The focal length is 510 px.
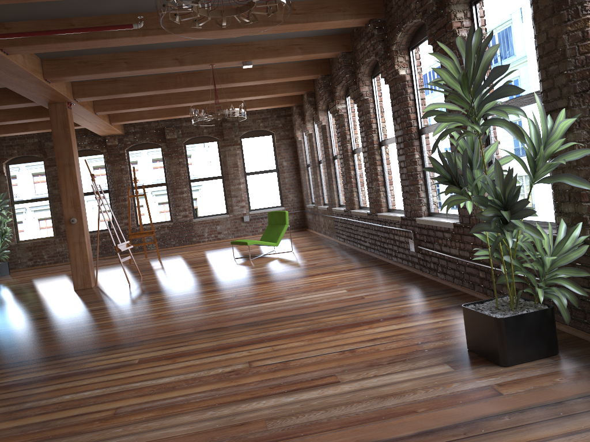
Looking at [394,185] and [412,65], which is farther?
[394,185]

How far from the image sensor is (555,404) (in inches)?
102

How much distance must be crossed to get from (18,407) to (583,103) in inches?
167

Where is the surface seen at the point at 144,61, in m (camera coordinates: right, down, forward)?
(-2.10, -1.89, 7.10)

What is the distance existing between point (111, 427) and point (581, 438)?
2.47 meters

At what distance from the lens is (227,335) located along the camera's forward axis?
459 centimetres

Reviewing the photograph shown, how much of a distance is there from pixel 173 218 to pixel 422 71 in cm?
911

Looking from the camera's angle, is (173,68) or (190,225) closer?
(173,68)

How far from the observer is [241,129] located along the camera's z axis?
1356 centimetres

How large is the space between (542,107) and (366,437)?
2094 mm

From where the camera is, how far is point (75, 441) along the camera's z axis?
2874mm

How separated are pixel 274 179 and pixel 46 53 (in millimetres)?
7838

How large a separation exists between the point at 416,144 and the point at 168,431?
171 inches

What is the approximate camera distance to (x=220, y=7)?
344 centimetres

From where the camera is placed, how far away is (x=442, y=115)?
3016 millimetres

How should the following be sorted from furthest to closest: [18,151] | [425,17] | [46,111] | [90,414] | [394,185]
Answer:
[18,151]
[46,111]
[394,185]
[425,17]
[90,414]

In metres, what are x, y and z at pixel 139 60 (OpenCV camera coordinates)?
(-2.17, -1.91, 7.09)

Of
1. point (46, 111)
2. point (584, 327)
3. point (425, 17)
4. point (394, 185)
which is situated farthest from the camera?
point (46, 111)

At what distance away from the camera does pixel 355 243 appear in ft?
29.6

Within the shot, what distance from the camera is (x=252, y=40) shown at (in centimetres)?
729

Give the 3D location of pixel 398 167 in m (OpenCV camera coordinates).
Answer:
(1.40, -0.41, 6.93)

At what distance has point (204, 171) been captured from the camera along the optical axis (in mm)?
13636

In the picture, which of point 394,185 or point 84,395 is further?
point 394,185
